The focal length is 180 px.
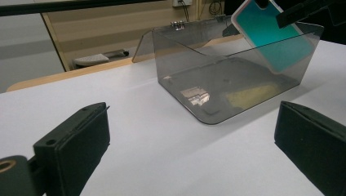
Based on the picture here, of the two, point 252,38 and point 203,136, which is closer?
point 203,136

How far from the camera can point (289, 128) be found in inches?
3.18

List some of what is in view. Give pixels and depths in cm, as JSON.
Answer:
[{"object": "white counter", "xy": [143, 135], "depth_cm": 23.1}]

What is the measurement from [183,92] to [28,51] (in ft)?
4.158

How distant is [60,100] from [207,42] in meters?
0.306

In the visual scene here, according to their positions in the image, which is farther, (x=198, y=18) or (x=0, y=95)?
(x=198, y=18)

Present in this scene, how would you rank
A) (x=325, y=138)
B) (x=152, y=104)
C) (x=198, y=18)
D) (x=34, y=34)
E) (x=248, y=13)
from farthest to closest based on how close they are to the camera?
(x=198, y=18) > (x=34, y=34) > (x=248, y=13) > (x=152, y=104) > (x=325, y=138)

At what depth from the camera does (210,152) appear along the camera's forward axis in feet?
0.668

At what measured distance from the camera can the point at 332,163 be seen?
0.062 m

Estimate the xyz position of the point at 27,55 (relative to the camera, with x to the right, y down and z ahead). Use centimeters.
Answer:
(-91.3, -26.9, 109.9)

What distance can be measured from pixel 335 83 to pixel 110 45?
4.473 feet

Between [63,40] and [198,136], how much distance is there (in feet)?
4.322

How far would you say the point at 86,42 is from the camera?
127.6 centimetres

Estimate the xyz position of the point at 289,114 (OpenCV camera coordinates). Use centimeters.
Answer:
(5.3, 0.7, 8.0)

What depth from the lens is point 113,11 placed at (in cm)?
125.9

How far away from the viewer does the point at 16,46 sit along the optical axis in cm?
105.4

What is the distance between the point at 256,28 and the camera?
31.8 centimetres

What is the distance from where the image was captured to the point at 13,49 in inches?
41.46
